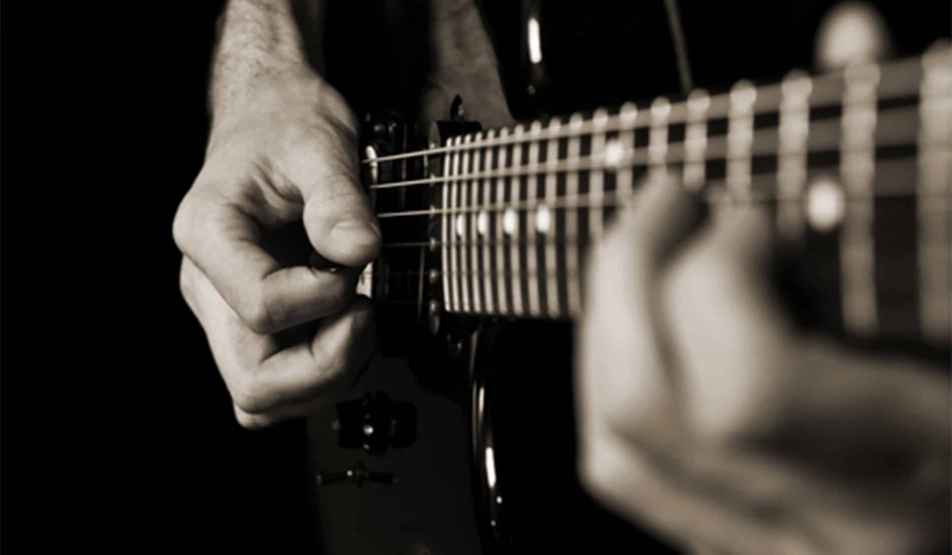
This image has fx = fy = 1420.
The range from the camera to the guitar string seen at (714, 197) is 12.7 in.
